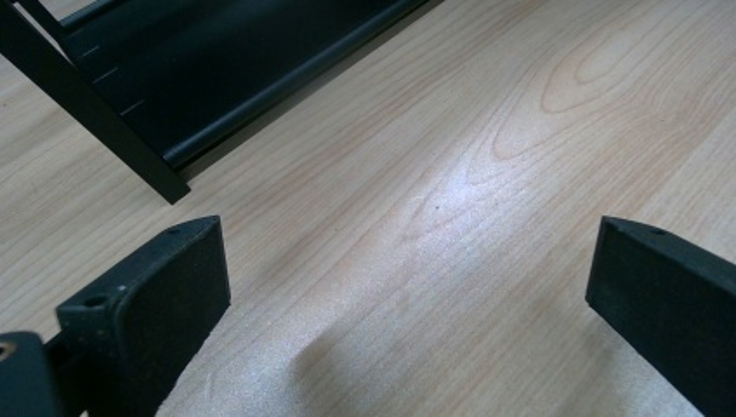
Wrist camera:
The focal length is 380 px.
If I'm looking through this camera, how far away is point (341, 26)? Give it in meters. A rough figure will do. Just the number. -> 0.21
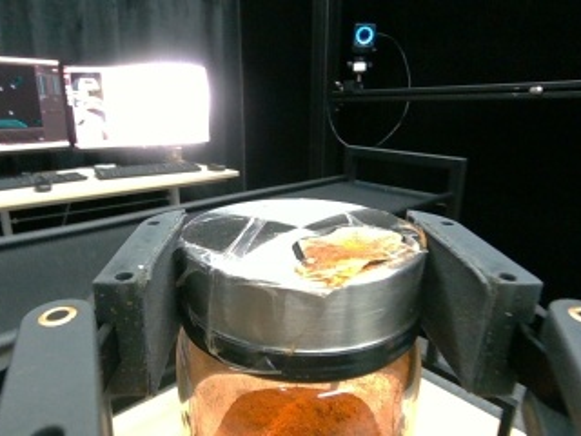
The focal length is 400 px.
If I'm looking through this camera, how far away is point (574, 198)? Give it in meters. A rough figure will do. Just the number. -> 0.95
